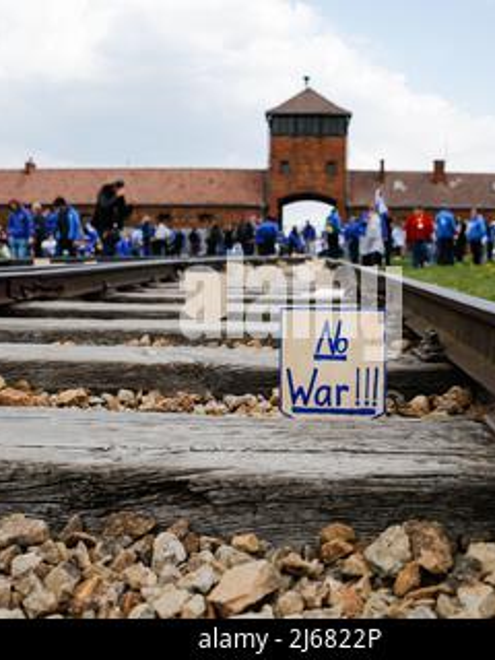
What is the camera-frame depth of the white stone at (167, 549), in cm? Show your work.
Edge pixels: (166, 531), (166, 567)
Actual size across the view ≈ 6.8 cm
Size in the image = 567 - 531 = 36 px
Focal length ≈ 750 px
Distance from the camera = focal length * actual size / size in the image = 750 * 6.8 / 36 = 141.7 cm
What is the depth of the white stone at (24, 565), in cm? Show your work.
Edge pixels: (10, 568), (43, 560)
Actual size across the view ≈ 6.1 cm
Size in the image = sqrt((43 - 10)^2 + (568 - 560)^2) = 34 px
Distance from the camera = focal length * actual size / size in the image = 750 * 6.1 / 34 = 134.6 cm
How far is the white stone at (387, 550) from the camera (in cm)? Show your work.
Edge pixels: (367, 561), (404, 525)
Actual size across the view ≈ 9.5 cm
Size in the image = sqrt((404 - 367)^2 + (561 - 525)^2) = 52 px
Distance from the camera = focal length * actual size / size in the image = 750 * 9.5 / 52 = 137.0 cm
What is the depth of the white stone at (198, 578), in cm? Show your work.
Edge pixels: (212, 564), (189, 590)
Actual size across the view ≈ 6.0 cm
Size in the image = sqrt((212 - 189)^2 + (590 - 564)^2) = 35 px
Distance from the camera = focal length * actual size / size in the image = 750 * 6.0 / 35 = 128.6 cm
